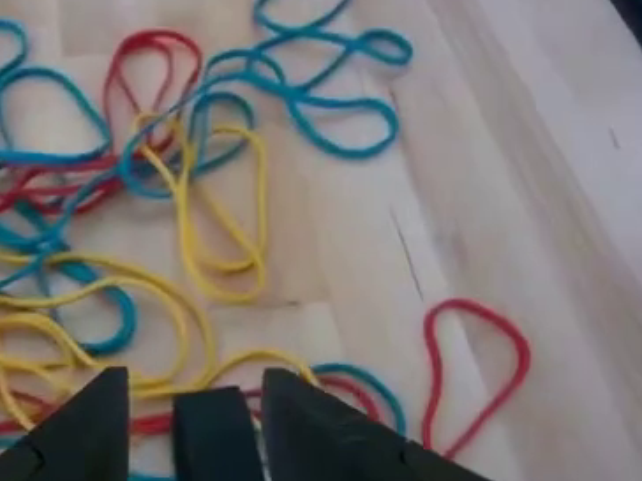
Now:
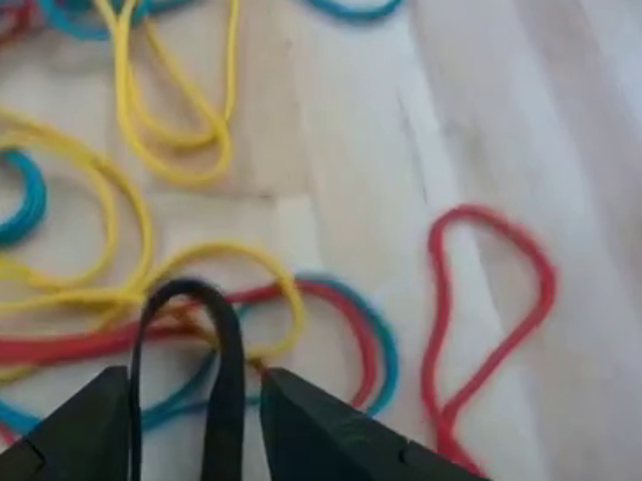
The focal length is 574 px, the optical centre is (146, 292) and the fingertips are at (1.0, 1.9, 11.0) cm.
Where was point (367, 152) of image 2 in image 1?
[372, 262]
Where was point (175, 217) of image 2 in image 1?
[228, 326]
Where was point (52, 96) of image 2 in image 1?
[135, 243]
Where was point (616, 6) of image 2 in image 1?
[575, 119]
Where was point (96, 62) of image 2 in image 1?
[163, 214]
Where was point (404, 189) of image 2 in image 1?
[403, 290]
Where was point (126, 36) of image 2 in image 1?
[184, 193]
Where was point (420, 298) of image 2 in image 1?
[419, 375]
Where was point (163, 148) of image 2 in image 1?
[216, 274]
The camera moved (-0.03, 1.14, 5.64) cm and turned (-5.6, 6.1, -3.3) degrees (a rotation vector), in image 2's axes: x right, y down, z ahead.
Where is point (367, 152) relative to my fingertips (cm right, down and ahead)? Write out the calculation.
Same point in image 1: (372, 262)
Lens distortion: small
Corrected for the turn = (372, 262) rotated by (5.6, -6.1, 3.3) degrees = (309, 218)
Disparity in y = 218 - 152 = 66 px
Pixels from centre = 218 - 292 = -74 px
Depth = (focal length * move down - pixels from centre * move ahead) / disparity = (574 * 1.14 - (-74) * 5.64) / 66 = (654.36 - (-417.36)) / 66 = 1071.72 / 66 = 16.2 cm
Right of the camera = (x - centre x) * depth / focal length = (367 - 146) * 16.2 / 574 = 6.2 cm
Down from the camera = (y - centre y) * depth / focal length = (152 - 292) * 16.2 / 574 = -4.0 cm
From the fingertips = (right, down, depth) - fingertips = (6.2, -4.0, 16.2) - (1.0, 1.9, 11.0) = (5.2, -5.9, 5.2) cm
Would closing now pinch that exact spot? no
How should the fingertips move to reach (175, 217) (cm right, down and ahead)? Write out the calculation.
Same point in image 1: (228, 326)
Lens distortion: small
Corrected for the turn = (228, 326) rotated by (5.6, -6.1, 3.3) degrees = (166, 273)
Disparity in y = 273 - 217 = 56 px
Pixels from centre = 273 - 292 = -19 px
Depth = (focal length * move down - pixels from centre * move ahead) / disparity = (574 * 1.14 - (-19) * 5.64) / 56 = (654.36 - (-107.16)) / 56 = 761.52 / 56 = 13.6 cm
Right of the camera = (x - centre x) * depth / focal length = (175 - 146) * 13.6 / 574 = 0.7 cm
Down from the camera = (y - centre y) * depth / focal length = (217 - 292) * 13.6 / 574 = -1.8 cm
From the fingertips = (right, down, depth) - fingertips = (0.7, -1.8, 13.6) - (1.0, 1.9, 11.0) = (-0.3, -3.7, 2.6) cm
Would closing now pinch that exact spot? no
